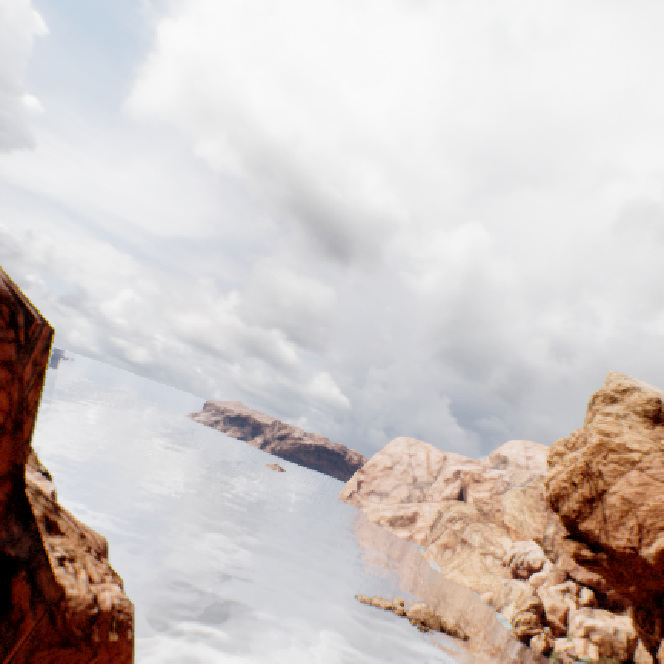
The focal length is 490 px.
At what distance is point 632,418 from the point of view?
62.0 metres

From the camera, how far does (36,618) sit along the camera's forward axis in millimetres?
5514

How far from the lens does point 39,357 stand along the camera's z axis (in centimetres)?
919

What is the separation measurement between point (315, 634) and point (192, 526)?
3066 centimetres

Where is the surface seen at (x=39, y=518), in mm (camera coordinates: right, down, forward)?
(-8947, 5803, 14611)

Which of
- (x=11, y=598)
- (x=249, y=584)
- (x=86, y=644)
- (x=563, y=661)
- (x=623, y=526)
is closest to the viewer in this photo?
(x=11, y=598)

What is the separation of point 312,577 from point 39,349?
71411 millimetres

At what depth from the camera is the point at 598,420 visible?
60.8 metres

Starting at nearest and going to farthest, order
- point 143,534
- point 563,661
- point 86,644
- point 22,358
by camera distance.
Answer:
point 22,358, point 86,644, point 143,534, point 563,661

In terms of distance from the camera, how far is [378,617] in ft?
207

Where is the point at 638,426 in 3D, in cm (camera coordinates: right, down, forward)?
(3901, 1238, 6067)

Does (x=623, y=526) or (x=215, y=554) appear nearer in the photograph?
(x=623, y=526)

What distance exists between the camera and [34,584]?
5.64 meters

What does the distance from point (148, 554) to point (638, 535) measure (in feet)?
180

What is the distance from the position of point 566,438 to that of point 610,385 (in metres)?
11.4

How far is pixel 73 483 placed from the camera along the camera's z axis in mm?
74934

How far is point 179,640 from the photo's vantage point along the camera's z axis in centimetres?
4085

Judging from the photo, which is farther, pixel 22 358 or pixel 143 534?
pixel 143 534

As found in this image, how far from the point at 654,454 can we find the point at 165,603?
5371cm

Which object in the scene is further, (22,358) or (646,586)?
(646,586)

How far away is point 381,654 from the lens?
51956 mm

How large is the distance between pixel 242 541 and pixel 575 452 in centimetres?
5099

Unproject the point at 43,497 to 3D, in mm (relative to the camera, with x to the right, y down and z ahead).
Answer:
(-9591, 5610, 16003)
